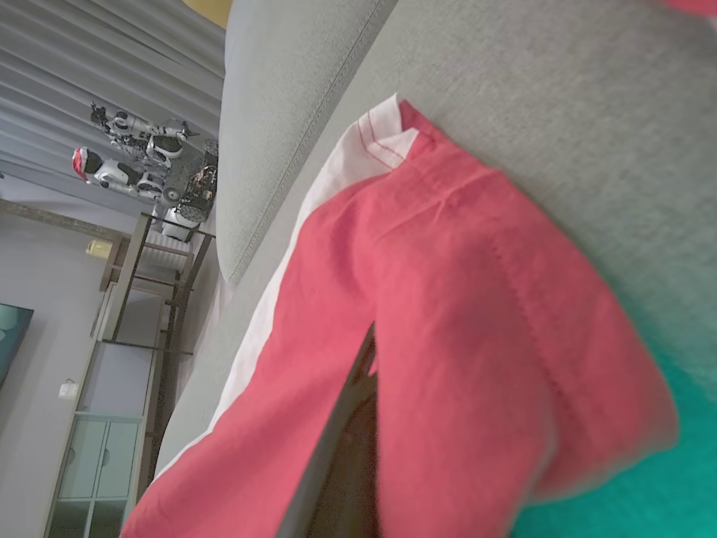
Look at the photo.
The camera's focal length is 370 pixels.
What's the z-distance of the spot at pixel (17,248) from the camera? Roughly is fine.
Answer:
288 centimetres
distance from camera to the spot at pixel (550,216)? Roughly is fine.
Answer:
9 centimetres
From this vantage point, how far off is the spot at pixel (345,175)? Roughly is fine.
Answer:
14 centimetres
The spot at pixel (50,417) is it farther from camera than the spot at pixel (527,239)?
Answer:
yes
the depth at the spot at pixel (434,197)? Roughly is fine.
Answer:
11 centimetres
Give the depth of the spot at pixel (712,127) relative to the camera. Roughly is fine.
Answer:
7 centimetres
